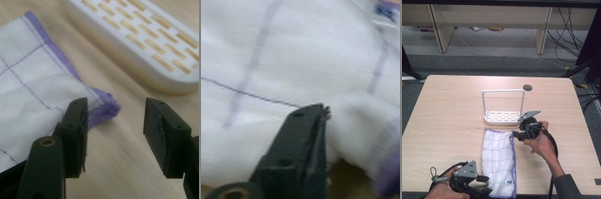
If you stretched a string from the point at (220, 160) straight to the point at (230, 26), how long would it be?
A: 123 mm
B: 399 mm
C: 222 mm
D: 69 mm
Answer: D: 69 mm
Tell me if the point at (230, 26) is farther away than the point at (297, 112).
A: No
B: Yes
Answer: B: Yes
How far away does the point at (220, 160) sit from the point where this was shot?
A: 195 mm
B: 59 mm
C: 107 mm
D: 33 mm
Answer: C: 107 mm
